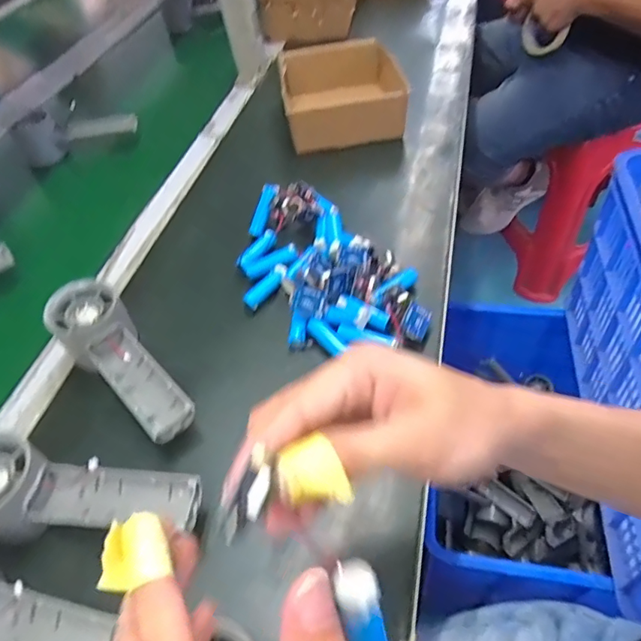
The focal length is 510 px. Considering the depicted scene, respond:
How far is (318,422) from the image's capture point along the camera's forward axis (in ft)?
0.666

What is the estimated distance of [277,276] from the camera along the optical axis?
0.465 meters

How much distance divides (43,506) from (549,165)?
49.33 inches

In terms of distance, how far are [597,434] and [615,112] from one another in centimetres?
100.2

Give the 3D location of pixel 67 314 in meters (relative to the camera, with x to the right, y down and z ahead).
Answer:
(-0.205, -0.005, 0.410)

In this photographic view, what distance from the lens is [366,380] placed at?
8.38 inches

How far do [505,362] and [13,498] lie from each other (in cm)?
89.9

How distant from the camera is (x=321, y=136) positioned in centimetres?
60.1

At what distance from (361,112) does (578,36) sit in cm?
62.8

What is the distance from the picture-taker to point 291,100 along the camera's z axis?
0.709 m

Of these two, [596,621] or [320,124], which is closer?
[596,621]

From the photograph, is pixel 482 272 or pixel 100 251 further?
pixel 482 272

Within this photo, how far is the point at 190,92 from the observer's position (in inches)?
36.03

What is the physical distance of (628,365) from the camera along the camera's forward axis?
2.169 ft

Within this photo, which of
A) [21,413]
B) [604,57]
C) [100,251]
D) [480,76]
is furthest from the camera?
[480,76]

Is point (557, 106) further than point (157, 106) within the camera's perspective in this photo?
Yes

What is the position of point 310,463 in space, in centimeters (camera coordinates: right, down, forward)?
(-0.4, 5.3, 18.8)

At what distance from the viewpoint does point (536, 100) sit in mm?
1035

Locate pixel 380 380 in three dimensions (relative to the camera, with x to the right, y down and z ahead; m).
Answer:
(0.025, 0.025, 0.214)

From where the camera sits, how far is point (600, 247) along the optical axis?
76.8 centimetres

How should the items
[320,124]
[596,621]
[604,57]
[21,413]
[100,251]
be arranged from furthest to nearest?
[604,57]
[100,251]
[320,124]
[596,621]
[21,413]

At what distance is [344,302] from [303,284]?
0.137 ft
